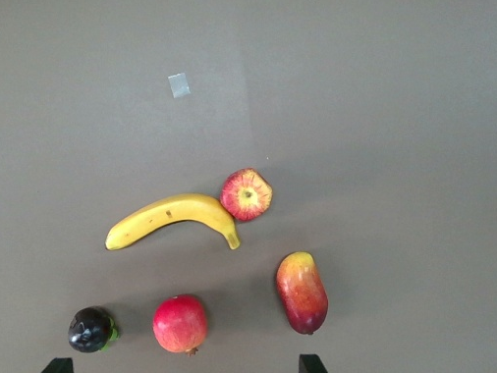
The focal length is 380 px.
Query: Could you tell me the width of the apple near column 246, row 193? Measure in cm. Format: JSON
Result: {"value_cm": 6.6}
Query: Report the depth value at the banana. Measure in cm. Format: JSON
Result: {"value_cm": 51.9}
